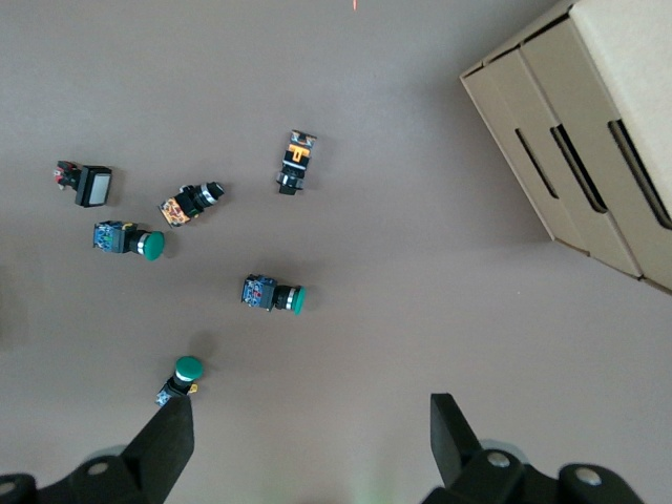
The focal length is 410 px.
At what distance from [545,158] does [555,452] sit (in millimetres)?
472

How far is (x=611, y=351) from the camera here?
0.570 metres

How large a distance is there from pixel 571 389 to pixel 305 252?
0.435 metres

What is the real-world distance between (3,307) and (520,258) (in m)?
0.719

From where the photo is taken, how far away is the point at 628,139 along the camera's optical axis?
10.24 inches

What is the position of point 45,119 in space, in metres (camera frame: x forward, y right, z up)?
(0.502, -0.365, 0.168)

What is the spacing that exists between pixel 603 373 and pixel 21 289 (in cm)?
83.3

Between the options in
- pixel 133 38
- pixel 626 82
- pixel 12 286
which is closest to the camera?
pixel 626 82

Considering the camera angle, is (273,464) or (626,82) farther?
(273,464)

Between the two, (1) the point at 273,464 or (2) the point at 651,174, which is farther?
(1) the point at 273,464

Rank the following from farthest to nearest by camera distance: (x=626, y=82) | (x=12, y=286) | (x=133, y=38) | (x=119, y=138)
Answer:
1. (x=12, y=286)
2. (x=119, y=138)
3. (x=133, y=38)
4. (x=626, y=82)

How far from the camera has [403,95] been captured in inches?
19.14

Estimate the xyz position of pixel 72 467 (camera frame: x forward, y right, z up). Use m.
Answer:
(0.641, -0.423, -0.341)

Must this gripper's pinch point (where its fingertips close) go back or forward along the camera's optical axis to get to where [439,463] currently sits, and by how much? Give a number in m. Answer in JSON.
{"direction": "back", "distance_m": 0.031}

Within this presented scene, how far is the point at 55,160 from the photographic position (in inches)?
20.26

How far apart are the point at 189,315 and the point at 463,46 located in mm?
493

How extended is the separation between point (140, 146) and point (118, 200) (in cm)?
7.7

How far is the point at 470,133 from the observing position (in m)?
0.496

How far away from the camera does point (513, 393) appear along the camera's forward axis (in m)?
0.591

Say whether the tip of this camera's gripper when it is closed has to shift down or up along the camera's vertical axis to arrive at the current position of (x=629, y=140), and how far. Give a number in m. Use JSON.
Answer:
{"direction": "up", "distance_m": 0.133}

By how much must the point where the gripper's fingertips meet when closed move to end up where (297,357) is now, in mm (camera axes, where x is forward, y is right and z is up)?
(418, -48, -89)

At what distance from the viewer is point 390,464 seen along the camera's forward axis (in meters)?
0.629

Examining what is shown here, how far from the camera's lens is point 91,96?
49.4cm

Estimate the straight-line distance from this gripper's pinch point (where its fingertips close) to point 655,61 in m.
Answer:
0.278

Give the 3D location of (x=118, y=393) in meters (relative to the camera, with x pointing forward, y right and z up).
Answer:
(0.603, -0.330, -0.209)

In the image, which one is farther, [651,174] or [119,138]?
[119,138]

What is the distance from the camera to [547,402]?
0.594m
